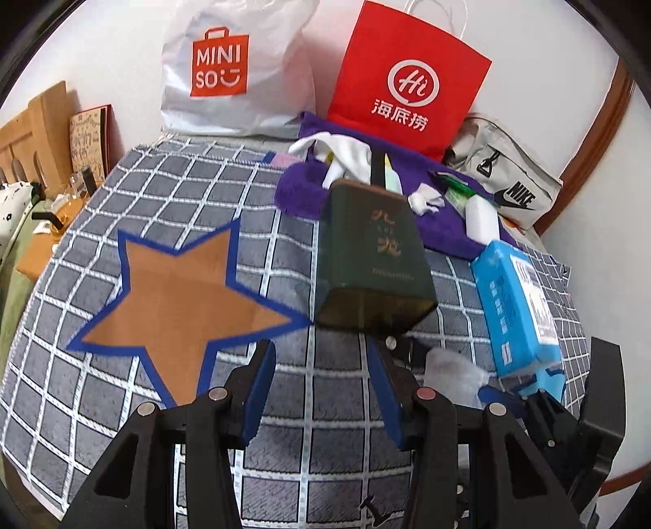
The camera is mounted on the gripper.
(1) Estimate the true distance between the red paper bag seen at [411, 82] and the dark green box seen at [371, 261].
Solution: 33.6 cm
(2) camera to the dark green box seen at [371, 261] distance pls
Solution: 16.0 cm
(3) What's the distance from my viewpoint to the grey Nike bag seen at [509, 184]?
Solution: 37.3 cm
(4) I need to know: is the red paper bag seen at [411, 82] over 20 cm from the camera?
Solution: yes
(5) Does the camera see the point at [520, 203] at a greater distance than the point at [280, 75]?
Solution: yes
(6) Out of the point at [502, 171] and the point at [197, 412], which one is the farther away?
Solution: the point at [502, 171]
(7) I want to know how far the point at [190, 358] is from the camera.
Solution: 15.1 cm
